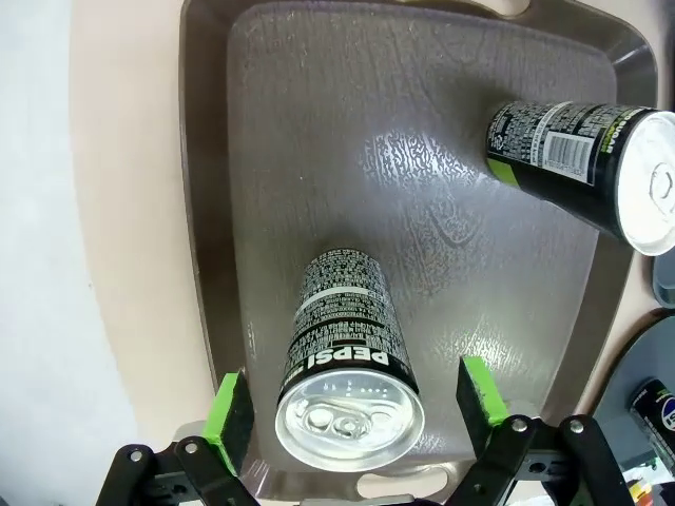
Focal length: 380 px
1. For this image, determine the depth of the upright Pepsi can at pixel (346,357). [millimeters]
123
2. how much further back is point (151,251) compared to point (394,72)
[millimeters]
38
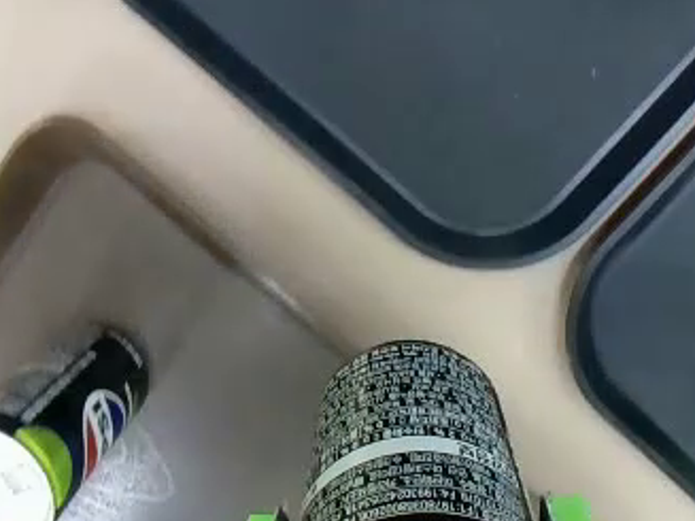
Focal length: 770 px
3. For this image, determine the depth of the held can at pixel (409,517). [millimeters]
119
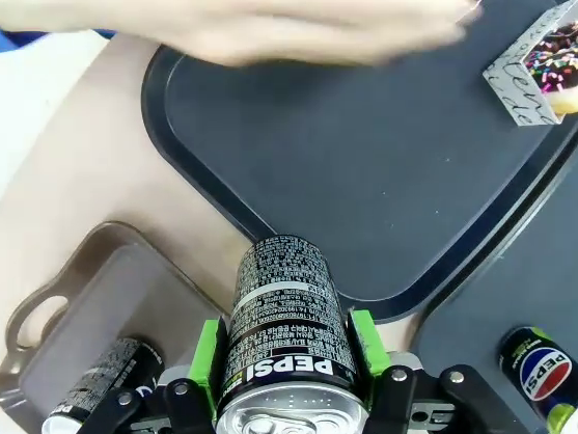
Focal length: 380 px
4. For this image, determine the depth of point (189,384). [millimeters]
102
